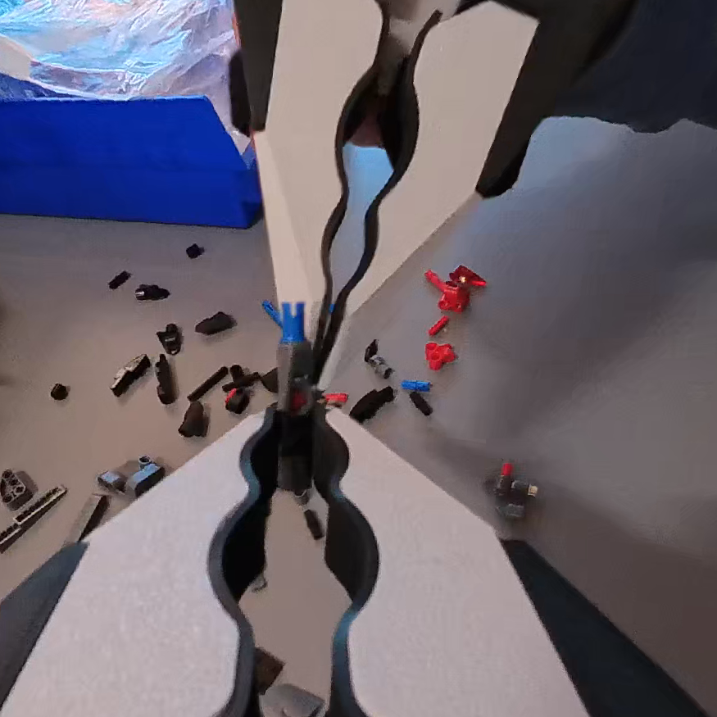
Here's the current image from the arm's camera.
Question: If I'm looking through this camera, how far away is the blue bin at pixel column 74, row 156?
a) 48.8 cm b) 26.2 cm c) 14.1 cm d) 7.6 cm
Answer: a)

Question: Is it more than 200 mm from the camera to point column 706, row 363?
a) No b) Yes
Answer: b)

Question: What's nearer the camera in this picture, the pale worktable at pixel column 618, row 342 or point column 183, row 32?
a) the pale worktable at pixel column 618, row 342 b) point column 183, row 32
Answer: a)

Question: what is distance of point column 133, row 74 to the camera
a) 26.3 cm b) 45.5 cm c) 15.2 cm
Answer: b)

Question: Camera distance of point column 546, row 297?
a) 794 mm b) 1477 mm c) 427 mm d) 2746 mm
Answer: c)

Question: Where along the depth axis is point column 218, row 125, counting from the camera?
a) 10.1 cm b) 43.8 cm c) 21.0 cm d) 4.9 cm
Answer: b)

